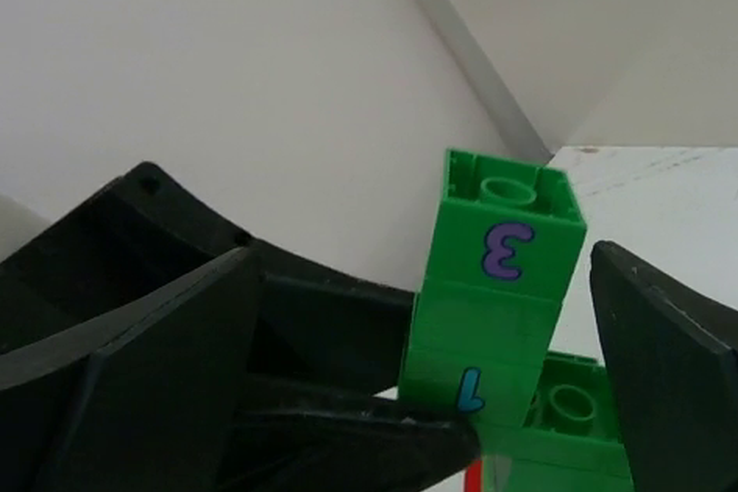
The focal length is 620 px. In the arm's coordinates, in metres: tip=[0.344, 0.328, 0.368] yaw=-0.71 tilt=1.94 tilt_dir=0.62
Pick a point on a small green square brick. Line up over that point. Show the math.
Small green square brick: at (490, 391)
Spot straight below the gripper: below the picture
Gap right in the picture ~ -0.001 m
Gap up in the picture ~ -0.018 m, ignoring height (the point only appears above the landing spot because of the viewpoint)
Picture right, in the arm's axes = (cos(yaw), sin(yaw)) = (cos(-0.71), sin(-0.71)) = (0.758, -0.652)
Picture up, in the arm's axes = (-sin(yaw), cos(yaw)) = (0.652, 0.758)
Move = gap right * picture right + gap up * picture up = -0.001 * (0.758, -0.652) + (-0.018) * (0.652, 0.758) = (-0.012, -0.013) m
New position = tip + move = (0.344, 0.328) + (-0.012, -0.013) = (0.332, 0.315) m
Distance to move = sqrt((-0.012)**2 + (-0.013)**2) = 0.018 m
Already lined up (within 0.02 m)? 0.018 < 0.02, so yes
